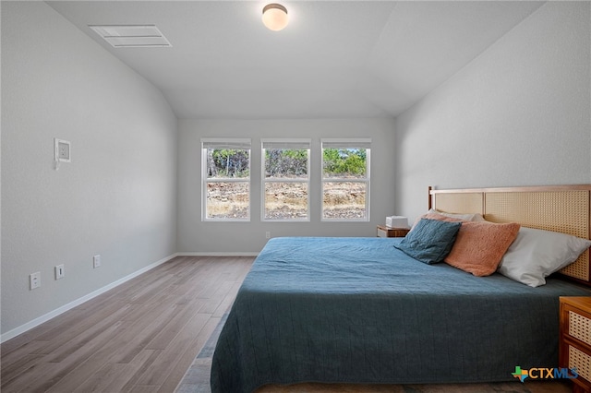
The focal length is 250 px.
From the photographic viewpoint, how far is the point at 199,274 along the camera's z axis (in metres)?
3.40

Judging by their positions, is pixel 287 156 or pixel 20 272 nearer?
pixel 20 272

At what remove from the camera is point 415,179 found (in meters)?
3.78

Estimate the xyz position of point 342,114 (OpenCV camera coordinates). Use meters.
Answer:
(0.81, -1.42, 4.39)

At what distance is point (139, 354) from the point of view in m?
1.71

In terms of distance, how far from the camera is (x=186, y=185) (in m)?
4.49

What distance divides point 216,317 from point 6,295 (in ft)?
4.96

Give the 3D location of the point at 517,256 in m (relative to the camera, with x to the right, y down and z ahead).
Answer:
(1.46, 0.40, 1.66)

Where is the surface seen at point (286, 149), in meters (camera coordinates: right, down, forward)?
(-0.16, -0.84, 4.53)

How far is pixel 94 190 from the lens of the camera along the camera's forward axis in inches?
105

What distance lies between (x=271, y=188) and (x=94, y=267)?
8.92 ft

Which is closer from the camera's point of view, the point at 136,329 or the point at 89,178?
the point at 136,329

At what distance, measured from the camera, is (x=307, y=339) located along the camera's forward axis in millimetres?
1327

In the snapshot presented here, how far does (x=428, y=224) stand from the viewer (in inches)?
91.6

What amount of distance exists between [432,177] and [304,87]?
7.25 ft

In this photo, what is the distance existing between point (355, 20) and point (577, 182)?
7.16 ft

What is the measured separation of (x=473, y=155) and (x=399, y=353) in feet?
7.15

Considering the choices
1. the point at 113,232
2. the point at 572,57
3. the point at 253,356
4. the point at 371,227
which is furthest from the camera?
the point at 371,227

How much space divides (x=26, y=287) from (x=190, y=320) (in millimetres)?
1286

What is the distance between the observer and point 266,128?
450 centimetres

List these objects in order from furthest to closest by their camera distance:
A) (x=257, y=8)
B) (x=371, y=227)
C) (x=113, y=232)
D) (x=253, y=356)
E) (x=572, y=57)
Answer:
(x=371, y=227) → (x=113, y=232) → (x=257, y=8) → (x=572, y=57) → (x=253, y=356)

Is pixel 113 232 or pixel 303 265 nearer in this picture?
pixel 303 265

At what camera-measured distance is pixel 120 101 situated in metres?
3.07
